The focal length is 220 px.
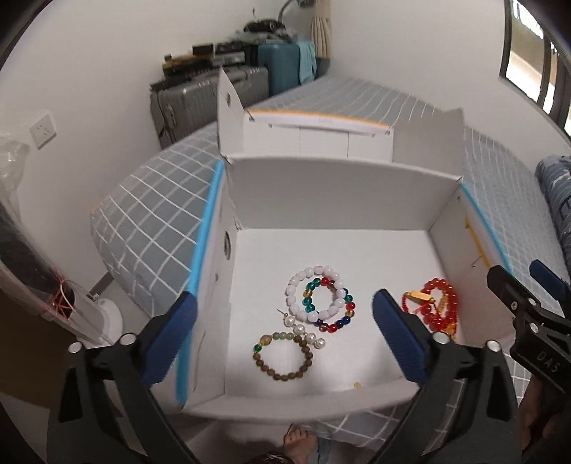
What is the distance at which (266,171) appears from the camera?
0.779 feet

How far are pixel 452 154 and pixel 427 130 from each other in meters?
0.088

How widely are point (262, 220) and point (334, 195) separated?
0.335 ft

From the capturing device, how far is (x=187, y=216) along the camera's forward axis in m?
0.325

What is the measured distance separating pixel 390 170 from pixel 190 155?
39.9 centimetres

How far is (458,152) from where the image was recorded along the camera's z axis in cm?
24.1

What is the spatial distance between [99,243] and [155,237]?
172mm

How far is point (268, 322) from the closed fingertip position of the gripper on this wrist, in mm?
123

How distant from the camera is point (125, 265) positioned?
285mm

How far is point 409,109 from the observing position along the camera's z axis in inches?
30.74

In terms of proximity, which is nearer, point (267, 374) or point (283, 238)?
point (267, 374)

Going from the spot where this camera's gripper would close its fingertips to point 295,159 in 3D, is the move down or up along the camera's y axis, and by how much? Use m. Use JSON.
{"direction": "up", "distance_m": 0.115}

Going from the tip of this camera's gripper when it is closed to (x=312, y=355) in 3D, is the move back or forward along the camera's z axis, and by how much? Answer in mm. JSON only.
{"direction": "forward", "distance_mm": 79}

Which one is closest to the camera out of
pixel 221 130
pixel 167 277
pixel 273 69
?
pixel 221 130

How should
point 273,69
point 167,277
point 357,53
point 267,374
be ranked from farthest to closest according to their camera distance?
point 357,53
point 273,69
point 167,277
point 267,374

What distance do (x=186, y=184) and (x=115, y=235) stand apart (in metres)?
0.165

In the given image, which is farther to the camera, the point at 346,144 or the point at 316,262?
the point at 346,144

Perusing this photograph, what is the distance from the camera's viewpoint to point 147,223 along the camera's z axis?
31.5cm

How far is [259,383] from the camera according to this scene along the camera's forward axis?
0.191 metres

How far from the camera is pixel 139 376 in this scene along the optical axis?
4.6cm

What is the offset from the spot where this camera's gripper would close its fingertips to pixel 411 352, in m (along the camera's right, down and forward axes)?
(0.049, 0.011, -0.065)

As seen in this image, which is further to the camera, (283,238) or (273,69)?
(273,69)

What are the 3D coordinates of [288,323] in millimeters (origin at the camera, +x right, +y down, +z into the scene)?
(5, 99, 232)

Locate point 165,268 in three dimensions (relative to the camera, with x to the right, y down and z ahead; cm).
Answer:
(-16.5, 4.7, 27.1)

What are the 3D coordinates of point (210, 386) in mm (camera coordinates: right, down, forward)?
(-63, 130, 148)

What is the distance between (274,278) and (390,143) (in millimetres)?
412

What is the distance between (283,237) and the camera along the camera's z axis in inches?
12.08
